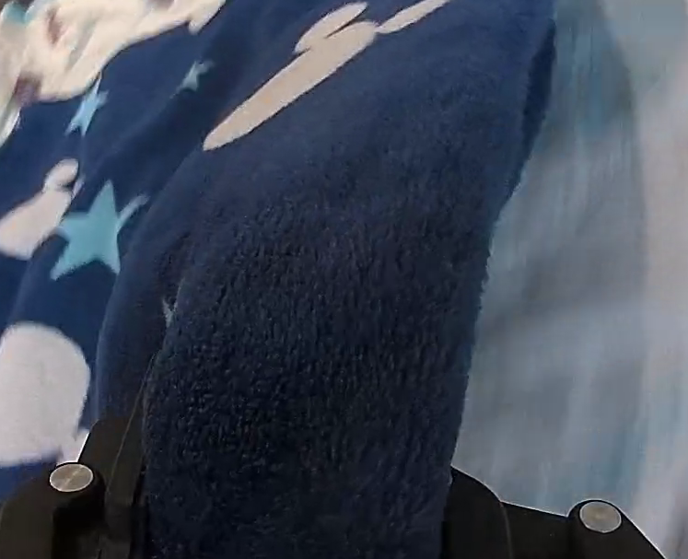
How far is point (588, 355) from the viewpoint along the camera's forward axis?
148 millimetres

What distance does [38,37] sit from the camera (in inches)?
40.89

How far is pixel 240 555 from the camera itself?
0.069 m

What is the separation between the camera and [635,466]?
12.8 centimetres

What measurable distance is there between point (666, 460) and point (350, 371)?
101mm

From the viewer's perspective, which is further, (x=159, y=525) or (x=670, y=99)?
(x=670, y=99)

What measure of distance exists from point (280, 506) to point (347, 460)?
1.1cm

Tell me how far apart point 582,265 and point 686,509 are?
79 millimetres

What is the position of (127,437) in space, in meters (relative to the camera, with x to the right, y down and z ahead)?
(-0.035, 0.027, 0.087)

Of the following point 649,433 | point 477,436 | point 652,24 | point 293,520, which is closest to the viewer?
point 293,520

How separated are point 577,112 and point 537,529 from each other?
15.3cm

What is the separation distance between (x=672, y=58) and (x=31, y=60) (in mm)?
1261

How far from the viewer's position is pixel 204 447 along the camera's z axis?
0.243ft

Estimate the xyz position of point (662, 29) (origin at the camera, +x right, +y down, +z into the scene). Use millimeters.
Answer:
(127, -90, 178)

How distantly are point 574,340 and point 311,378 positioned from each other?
0.104 metres

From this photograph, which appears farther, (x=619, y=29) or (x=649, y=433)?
(x=619, y=29)

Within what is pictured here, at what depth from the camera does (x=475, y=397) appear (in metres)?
0.162

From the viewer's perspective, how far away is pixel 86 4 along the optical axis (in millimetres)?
907

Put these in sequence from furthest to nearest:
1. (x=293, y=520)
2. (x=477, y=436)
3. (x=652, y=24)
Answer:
(x=652, y=24) → (x=477, y=436) → (x=293, y=520)

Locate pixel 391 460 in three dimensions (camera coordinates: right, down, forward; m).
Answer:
(0.007, 0.025, 0.074)

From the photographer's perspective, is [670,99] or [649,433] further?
[670,99]

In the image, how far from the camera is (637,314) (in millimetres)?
146

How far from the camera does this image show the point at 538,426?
14.8cm
